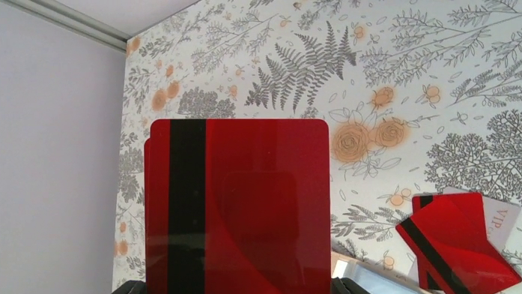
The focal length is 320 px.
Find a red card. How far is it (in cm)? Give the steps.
Location: (471, 271)
Opposite edges: (432, 276), (482, 233)
Size in the image = sqrt((482 - 432)**2 + (276 - 233)**2) = 66 px
True size ~ 5.5 cm
Depth = focal length * true size / size in the image = 320 * 5.5 / 66 = 26.7 cm
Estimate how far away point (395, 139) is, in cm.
32.1
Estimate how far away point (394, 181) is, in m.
0.32
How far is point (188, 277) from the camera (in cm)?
9.1
